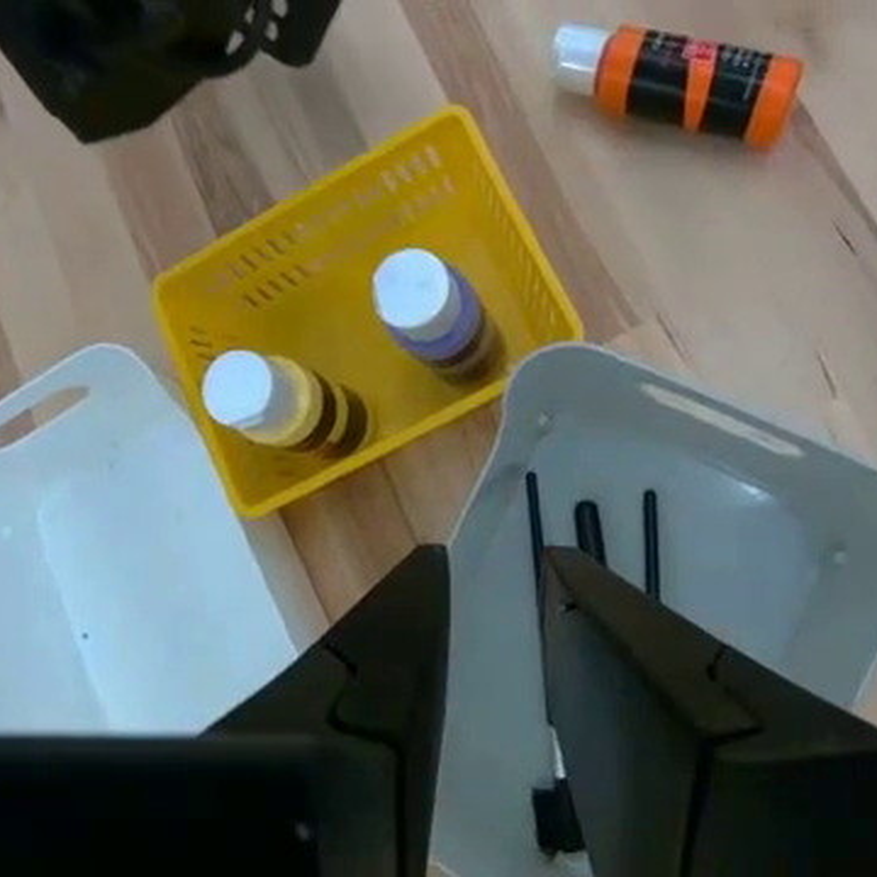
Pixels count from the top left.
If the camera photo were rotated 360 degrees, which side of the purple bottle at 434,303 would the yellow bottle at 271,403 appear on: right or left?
left
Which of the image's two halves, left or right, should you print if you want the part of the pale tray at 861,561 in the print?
right
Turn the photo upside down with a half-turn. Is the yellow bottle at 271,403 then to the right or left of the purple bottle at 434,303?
right
